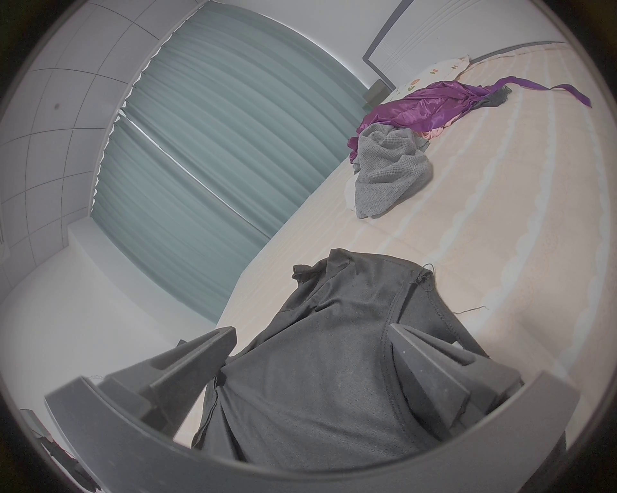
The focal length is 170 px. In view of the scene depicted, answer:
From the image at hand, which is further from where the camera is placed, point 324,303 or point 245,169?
point 245,169

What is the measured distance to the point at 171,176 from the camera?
130.3 centimetres

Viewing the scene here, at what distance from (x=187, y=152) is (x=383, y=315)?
6.214 ft

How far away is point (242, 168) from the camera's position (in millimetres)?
1356

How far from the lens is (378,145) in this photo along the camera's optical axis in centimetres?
25.9

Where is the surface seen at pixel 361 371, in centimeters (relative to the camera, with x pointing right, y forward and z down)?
(4.9, 12.7, 11.4)

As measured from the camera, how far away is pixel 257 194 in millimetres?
1462

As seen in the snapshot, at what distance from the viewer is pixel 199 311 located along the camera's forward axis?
2.02m

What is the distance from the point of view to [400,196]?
0.812ft

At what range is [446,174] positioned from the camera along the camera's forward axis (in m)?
0.20

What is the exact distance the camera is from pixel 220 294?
1.91 meters

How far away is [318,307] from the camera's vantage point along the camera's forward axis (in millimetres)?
236

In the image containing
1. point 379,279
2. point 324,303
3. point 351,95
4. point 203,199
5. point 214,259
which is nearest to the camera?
point 379,279

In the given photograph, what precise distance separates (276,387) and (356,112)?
5.906 feet

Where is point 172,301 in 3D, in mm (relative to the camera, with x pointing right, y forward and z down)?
(-1885, 1846, 753)

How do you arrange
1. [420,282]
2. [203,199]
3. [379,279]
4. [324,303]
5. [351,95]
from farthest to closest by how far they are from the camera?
[203,199] > [351,95] > [324,303] > [379,279] > [420,282]

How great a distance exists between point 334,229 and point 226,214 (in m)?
1.43

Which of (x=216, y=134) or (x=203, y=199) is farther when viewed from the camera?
(x=203, y=199)

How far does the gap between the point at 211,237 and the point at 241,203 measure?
0.51 metres

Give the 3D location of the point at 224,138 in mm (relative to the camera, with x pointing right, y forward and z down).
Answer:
(-746, 1227, -966)

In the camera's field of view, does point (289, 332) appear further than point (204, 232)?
No

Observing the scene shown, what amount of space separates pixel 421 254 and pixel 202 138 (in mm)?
1807

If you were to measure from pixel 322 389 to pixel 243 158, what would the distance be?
1.62m
